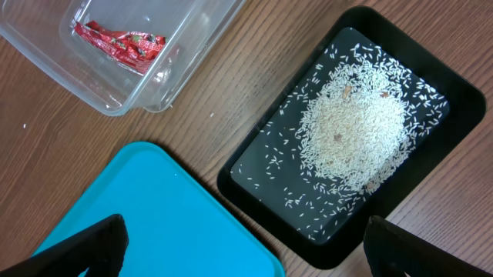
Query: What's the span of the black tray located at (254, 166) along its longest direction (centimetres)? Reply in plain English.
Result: The actual length of the black tray located at (254, 166) is close to 28.7cm.
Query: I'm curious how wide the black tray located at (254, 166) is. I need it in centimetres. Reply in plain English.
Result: The black tray located at (254, 166) is approximately 19.9cm in width.
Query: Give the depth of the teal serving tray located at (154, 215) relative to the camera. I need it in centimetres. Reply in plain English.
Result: The image puts the teal serving tray located at (154, 215) at a depth of 37.3cm.
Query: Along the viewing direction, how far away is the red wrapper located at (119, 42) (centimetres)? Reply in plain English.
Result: The scene depth at the red wrapper located at (119, 42) is 31.4cm.
